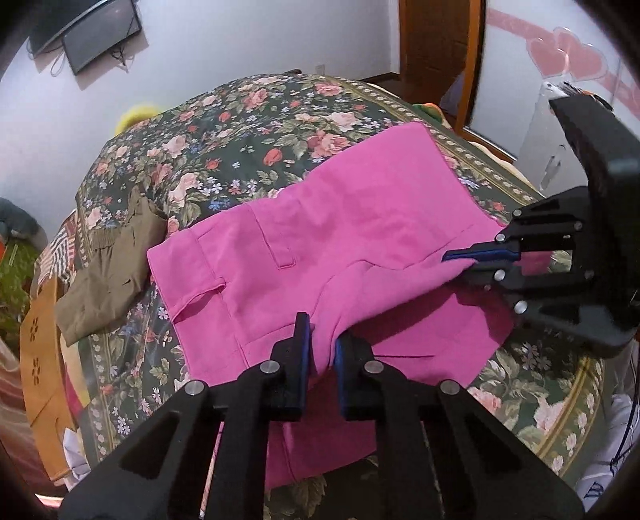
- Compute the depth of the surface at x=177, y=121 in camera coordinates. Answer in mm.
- 470 millimetres
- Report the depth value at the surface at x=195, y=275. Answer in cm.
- 15.4 centimetres
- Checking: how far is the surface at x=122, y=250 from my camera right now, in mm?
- 304 millimetres
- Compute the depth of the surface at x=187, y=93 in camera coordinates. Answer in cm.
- 94.3 centimetres
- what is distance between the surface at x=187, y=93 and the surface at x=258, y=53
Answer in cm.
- 47.5 centimetres
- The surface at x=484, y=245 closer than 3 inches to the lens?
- no
